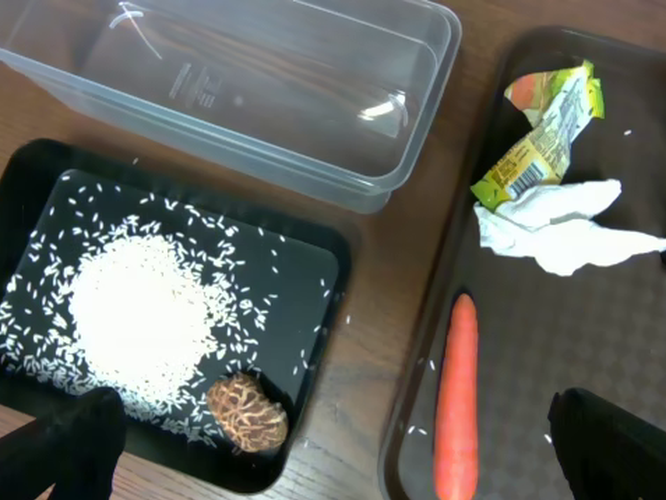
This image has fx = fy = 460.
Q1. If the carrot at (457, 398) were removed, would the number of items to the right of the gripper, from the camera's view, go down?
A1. yes

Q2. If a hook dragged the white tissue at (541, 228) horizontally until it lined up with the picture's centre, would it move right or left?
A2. left

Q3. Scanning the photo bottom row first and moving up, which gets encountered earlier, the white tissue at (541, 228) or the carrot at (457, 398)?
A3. the carrot

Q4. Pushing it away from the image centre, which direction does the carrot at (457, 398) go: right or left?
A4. right

